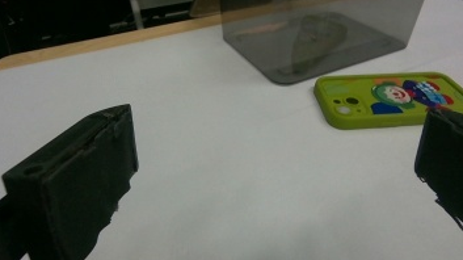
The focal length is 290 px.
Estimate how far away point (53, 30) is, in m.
1.680
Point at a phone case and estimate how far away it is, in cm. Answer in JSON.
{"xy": [387, 100], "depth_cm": 28.2}
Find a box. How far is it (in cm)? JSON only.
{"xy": [319, 9], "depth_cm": 28.2}
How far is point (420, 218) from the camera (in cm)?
19.4
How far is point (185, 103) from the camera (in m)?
0.297
